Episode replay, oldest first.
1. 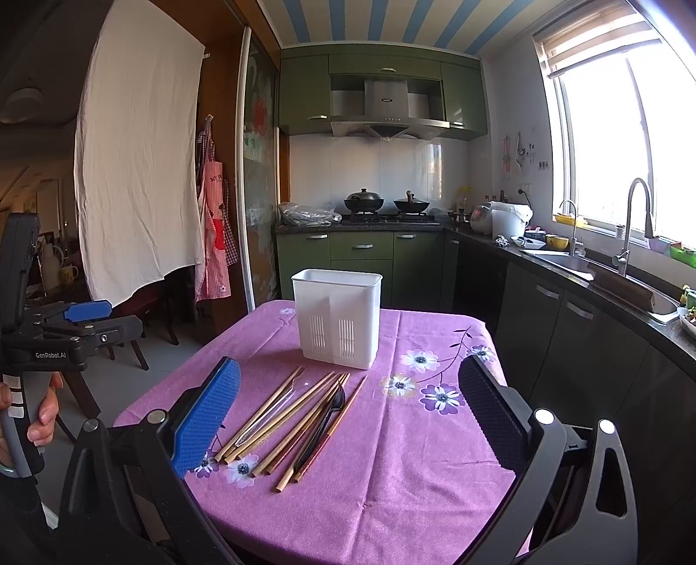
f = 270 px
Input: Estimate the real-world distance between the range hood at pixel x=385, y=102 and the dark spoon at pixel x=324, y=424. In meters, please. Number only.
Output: 2.29
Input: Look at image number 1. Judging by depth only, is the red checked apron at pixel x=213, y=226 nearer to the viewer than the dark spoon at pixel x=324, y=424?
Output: Nope.
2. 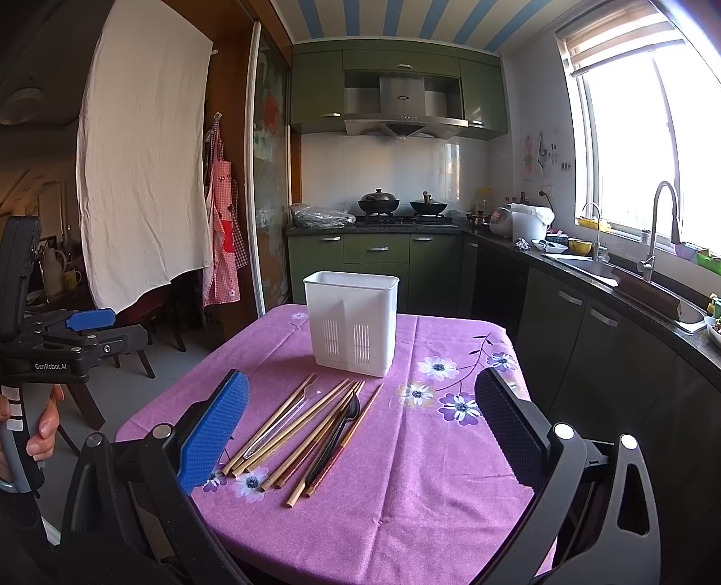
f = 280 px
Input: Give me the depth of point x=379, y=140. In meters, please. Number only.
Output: 2.17
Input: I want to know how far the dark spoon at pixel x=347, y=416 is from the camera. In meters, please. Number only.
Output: 0.36
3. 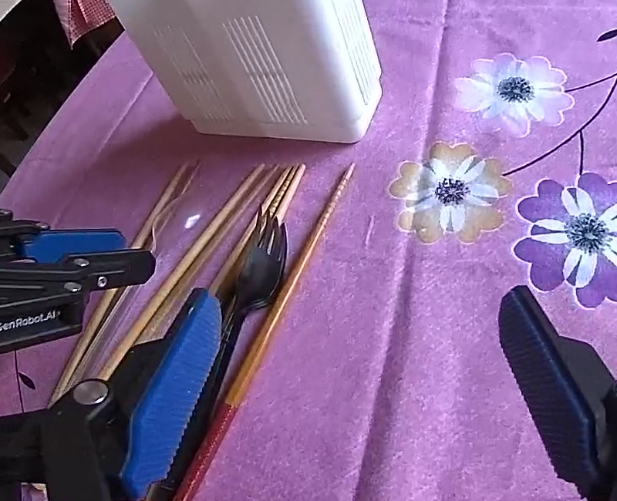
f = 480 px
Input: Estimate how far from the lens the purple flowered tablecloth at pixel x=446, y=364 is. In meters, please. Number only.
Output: 0.19
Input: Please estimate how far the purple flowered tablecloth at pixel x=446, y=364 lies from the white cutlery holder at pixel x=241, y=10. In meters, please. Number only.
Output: 0.19
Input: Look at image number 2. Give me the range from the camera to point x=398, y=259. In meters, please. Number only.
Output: 1.99
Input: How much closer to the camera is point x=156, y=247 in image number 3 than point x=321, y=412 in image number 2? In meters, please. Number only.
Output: 0.09
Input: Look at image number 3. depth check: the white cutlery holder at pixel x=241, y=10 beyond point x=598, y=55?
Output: Nope.
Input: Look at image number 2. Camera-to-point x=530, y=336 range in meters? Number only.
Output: 1.05
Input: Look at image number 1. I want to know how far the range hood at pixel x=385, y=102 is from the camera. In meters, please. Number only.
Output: 1.82
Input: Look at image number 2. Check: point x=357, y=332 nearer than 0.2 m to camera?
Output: Nope.
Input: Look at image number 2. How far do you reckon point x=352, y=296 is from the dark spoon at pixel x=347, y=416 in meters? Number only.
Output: 0.17
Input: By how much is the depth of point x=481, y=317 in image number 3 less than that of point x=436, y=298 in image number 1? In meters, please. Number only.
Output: 1.92
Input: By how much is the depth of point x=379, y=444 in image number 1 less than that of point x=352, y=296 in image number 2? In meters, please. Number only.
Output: 0.11
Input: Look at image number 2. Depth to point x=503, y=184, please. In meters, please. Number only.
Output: 1.98
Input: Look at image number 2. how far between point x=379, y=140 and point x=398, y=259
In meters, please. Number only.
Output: 1.13
